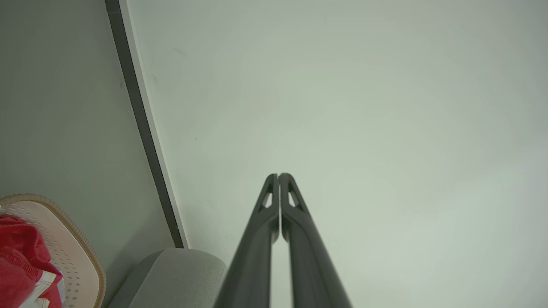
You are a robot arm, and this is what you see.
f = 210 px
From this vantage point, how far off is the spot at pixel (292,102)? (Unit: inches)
Roughly 26.8 in.
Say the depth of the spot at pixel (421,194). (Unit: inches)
About 32.3 in from the camera.
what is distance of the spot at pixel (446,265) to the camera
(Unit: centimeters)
Estimated at 100.3 cm.
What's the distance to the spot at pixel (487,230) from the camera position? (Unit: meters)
Close to 0.883 m.
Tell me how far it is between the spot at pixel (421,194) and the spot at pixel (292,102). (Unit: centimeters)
Around 63.4 cm.
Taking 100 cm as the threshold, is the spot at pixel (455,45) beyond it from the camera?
no
